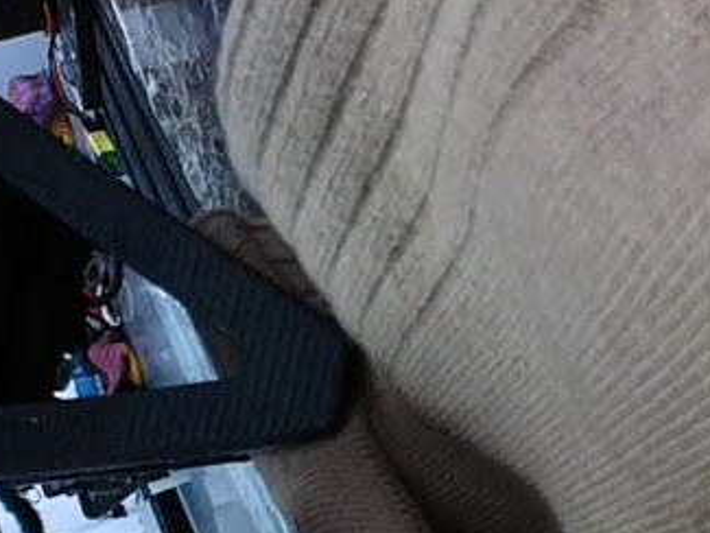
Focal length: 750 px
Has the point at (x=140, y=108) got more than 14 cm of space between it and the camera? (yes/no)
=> Yes.
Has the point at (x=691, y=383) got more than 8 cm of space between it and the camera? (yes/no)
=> No.
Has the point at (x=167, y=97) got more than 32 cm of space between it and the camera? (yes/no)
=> No.
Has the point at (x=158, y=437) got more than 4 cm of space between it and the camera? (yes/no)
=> Yes.
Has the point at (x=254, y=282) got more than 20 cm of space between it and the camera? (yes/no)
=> No.
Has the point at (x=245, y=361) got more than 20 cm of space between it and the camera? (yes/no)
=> No.
